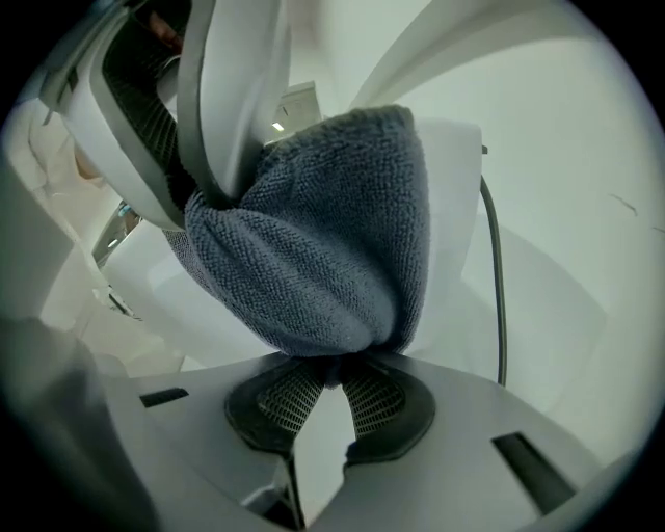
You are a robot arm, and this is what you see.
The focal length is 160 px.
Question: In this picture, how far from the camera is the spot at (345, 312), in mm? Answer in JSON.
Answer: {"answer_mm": 76}

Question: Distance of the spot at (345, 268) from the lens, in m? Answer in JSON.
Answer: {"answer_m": 0.067}

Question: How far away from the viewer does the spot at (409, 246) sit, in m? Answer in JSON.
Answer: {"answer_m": 0.061}

